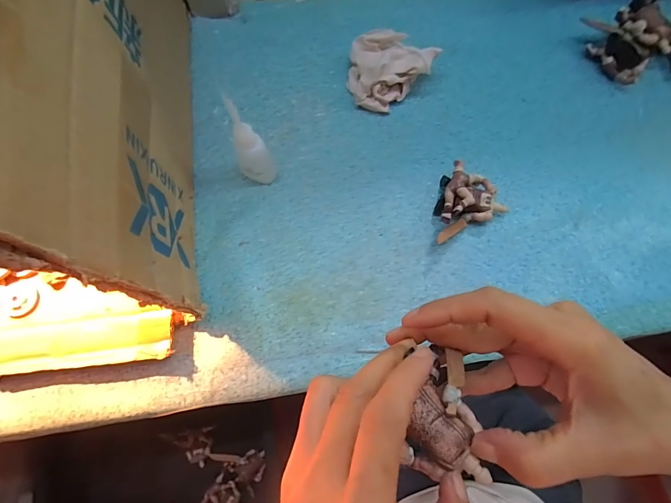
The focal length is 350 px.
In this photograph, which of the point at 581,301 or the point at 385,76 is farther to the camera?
the point at 385,76

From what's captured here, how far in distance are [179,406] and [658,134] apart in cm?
49.9

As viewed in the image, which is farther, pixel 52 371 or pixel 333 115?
pixel 333 115

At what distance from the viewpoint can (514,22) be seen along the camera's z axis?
381 millimetres

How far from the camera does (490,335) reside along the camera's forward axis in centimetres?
17.0

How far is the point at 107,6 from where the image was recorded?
21.7 centimetres

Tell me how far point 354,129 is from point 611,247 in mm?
255

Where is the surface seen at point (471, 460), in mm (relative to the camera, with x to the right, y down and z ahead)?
(60, 92, 153)

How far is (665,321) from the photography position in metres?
0.283

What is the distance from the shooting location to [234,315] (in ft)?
0.966

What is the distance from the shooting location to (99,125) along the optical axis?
18.8 cm

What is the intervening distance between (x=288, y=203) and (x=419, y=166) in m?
0.128

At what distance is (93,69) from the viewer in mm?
192

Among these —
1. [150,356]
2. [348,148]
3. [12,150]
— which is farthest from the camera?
[348,148]

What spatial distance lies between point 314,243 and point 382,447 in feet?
0.677

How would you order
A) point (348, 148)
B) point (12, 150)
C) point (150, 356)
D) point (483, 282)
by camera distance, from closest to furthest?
1. point (12, 150)
2. point (150, 356)
3. point (483, 282)
4. point (348, 148)

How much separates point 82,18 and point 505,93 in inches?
13.82

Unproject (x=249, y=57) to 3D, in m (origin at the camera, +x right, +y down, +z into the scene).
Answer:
(-0.091, -0.205, 0.375)

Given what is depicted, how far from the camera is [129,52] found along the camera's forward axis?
237 mm

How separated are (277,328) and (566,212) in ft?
0.903

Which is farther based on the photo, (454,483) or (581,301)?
(581,301)

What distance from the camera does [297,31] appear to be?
0.383 meters

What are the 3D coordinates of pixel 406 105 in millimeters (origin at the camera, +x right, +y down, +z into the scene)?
(72, -148, 352)
